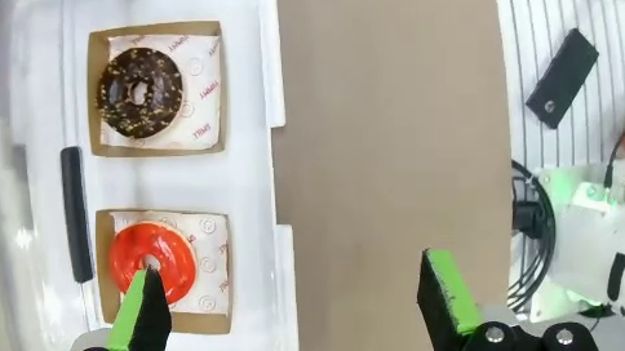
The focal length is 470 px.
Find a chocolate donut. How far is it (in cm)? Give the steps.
Pixel: (137, 119)
Edges: (140, 48), (140, 138)
Size in the image = 138 − 48 = 90 px
True size ≈ 9.2 cm
Distance from the camera = focal length × true size / size in the image = 470 × 9.2 / 90 = 48.0 cm
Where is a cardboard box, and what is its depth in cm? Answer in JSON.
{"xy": [194, 29], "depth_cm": 46.6}
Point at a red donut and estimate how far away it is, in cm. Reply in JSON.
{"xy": [142, 239], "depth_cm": 46.4}
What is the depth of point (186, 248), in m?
0.465
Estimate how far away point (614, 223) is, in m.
0.457
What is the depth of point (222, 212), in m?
0.478
